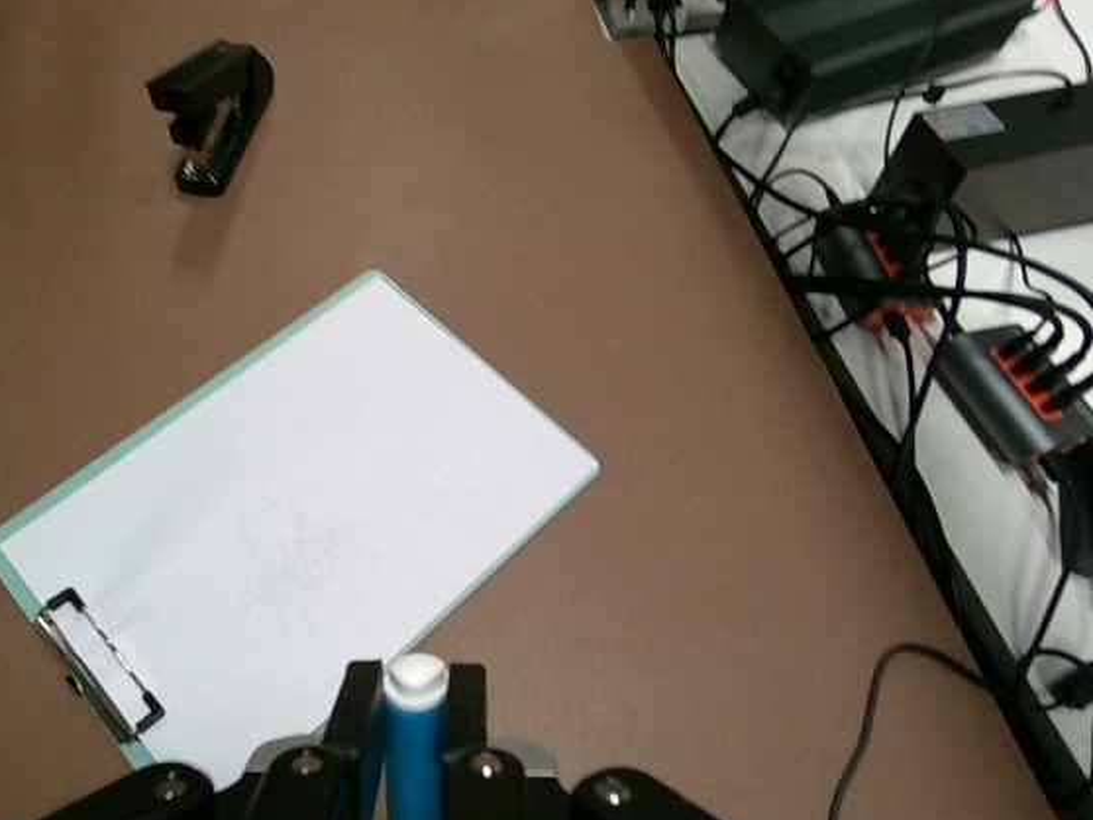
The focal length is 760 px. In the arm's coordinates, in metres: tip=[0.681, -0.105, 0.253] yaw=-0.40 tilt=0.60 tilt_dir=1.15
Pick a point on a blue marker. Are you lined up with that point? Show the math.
Blue marker: at (415, 785)
Where the gripper would land if lowered straight down: (419, 713)
Error right in the image: about 0.000 m
Error up in the image: about -0.015 m
Image right, in the arm's axes = (cos(yaw), sin(yaw)) = (cos(-0.40), sin(-0.40)) = (0.921, -0.389)
Image up, in the arm's axes = (-sin(yaw), cos(yaw)) = (0.389, 0.921)
Move = error right * image right + error up * image up = 0.000 * (0.921, -0.389) + (-0.015) * (0.389, 0.921) = (-0.006, -0.014) m
Goal = tip + move = (0.681, -0.105) + (-0.006, -0.014) = (0.675, -0.119) m
Length of the move = sqrt((-0.006)^2 + (-0.014)^2) = 0.015 m
Lined up (within 0.02 m)? 0.015 < 0.02, so yes
